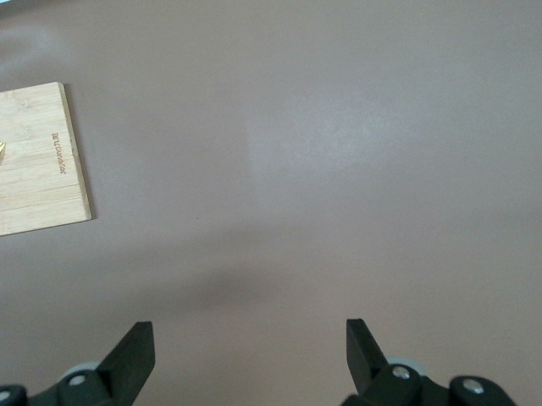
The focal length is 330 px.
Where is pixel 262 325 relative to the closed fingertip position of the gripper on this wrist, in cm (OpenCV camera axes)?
(-0.9, 15.4, 41.4)

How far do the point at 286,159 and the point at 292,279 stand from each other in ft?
0.68

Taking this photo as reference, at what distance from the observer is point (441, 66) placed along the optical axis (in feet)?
1.76

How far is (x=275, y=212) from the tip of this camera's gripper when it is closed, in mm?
402

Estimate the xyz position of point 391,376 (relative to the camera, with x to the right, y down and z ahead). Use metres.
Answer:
(0.037, 0.054, 0.102)

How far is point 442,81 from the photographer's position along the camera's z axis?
539 mm

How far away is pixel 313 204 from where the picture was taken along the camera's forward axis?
560mm

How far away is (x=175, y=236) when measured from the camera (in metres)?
0.57

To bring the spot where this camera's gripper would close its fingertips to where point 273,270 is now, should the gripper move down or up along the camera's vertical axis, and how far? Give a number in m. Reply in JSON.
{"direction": "down", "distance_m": 0.055}

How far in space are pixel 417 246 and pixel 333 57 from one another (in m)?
0.35

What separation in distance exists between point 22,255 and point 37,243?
0.118 feet

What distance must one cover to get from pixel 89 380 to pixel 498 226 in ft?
2.07

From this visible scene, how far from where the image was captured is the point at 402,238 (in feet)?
1.84

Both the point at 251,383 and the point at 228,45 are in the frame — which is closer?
the point at 228,45

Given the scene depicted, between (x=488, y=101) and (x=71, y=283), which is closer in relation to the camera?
(x=488, y=101)

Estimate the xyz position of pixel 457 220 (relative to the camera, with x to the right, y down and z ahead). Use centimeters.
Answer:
(31.5, 2.7, 55.6)

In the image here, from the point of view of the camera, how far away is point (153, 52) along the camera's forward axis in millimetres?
547

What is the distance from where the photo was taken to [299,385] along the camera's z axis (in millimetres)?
585

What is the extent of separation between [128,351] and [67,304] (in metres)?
0.57

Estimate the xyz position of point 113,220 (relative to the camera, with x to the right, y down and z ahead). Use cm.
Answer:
(-27.8, 2.8, 56.9)

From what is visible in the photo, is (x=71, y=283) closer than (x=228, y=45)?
No

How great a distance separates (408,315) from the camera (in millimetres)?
570

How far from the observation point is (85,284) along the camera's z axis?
0.58 meters

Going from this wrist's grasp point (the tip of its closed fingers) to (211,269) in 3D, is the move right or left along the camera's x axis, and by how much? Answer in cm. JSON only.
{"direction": "left", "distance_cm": 9.7}

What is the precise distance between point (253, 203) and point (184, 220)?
12.4 centimetres
